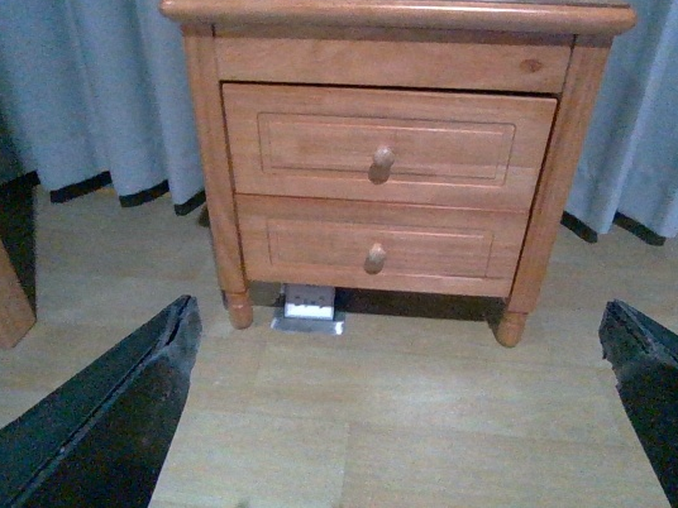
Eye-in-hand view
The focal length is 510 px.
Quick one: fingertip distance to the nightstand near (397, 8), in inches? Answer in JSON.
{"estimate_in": 16}
